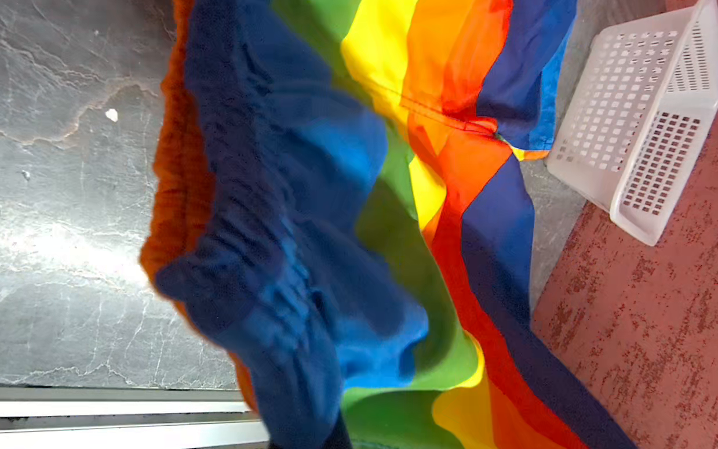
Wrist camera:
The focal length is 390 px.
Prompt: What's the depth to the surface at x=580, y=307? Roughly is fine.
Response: 806 mm

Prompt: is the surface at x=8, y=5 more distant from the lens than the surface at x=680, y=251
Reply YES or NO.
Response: NO

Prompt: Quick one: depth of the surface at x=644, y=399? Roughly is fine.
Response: 732 mm

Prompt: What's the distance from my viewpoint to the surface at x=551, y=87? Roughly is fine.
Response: 478 mm

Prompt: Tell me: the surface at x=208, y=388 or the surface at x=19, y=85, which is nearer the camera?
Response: The surface at x=19, y=85

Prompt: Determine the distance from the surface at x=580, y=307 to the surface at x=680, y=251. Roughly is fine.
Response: 175 mm

